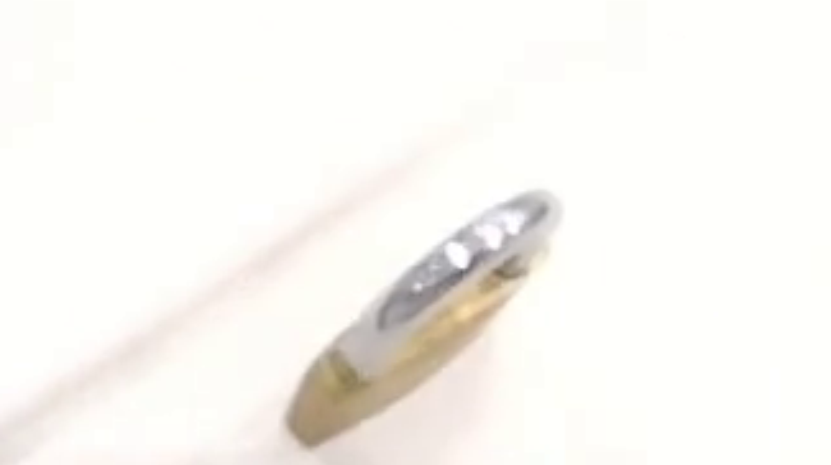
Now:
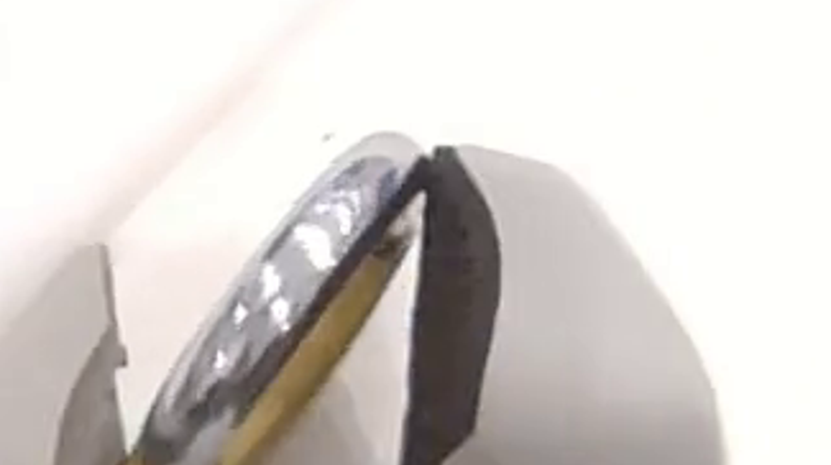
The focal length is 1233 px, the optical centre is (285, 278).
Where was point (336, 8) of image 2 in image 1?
[490, 132]
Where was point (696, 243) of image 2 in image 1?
[713, 341]
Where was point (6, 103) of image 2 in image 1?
[256, 148]
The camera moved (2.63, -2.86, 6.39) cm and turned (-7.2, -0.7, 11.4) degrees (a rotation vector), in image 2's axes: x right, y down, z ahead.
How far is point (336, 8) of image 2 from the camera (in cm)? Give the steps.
In image 1: (490, 132)
Lens distortion: small
Corrected for the turn = (490, 132) rotated by (7.2, 0.7, -11.4) degrees = (461, -68)
Shift in x = 461 - 336 = 125 px
Pixels from centre = 461 - 285 = 176 px
Depth = (focal length * move right - pixels from centre * move ahead) / shift = (1233 * 2.63 - 176 * 6.39) / 125 = (3242.79 - 1124.64) / 125 = 2118.15 / 125 = 16.9 cm
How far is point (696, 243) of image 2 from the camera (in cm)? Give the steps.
In image 1: (713, 341)
Lens distortion: small
Corrected for the turn = (713, 341) rotated by (7.2, 0.7, -11.4) degrees = (721, 98)
Shift in y = 98 - 243 = -145 px
Pixels from centre = 98 - 278 = -180 px
Depth = (focal length * move down - pixels from centre * move ahead) / shift = (1233 * (-2.86) - (-180) * 6.39) / (-145) = (-3526.38 - (-1150.2)) / (-145) = -2376.18 / (-145) = 16.4 cm
